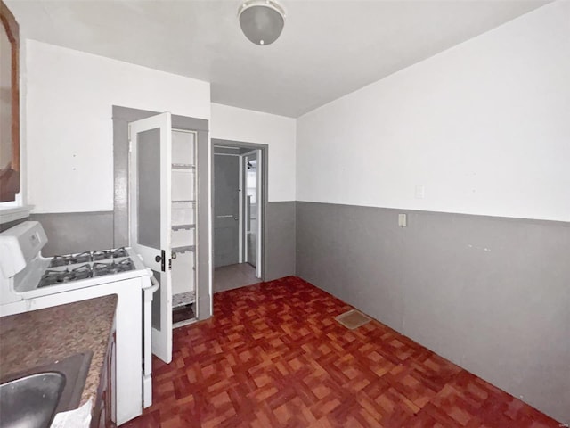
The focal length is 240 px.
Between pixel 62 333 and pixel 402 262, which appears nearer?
pixel 62 333

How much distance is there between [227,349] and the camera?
215 cm

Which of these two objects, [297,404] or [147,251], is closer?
[297,404]

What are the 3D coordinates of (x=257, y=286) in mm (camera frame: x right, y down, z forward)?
(-403, 1077, 3580)

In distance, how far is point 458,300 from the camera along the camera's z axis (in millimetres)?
1967

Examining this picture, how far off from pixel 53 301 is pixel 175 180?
6.03 ft

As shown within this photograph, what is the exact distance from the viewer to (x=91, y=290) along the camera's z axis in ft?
4.40

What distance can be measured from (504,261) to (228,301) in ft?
9.16

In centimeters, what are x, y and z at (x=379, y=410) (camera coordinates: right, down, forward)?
(62, 128, 157)

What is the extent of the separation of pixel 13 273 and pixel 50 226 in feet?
3.43

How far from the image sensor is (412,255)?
7.48ft

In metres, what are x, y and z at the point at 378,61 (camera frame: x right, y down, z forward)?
(0.83, -1.36, 2.15)

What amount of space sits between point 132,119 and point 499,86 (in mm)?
2941

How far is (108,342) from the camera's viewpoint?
959mm

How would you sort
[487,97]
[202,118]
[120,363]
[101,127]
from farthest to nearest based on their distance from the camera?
1. [202,118]
2. [101,127]
3. [487,97]
4. [120,363]

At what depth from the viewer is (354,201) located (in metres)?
2.88

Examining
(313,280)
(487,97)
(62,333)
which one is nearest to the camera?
(62,333)

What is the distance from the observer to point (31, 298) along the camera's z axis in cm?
119

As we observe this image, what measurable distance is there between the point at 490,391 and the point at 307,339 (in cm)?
138

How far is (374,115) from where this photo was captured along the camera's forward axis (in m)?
2.60

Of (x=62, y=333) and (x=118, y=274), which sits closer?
(x=62, y=333)

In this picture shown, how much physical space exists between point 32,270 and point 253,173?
4.97 metres

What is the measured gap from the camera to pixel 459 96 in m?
1.91
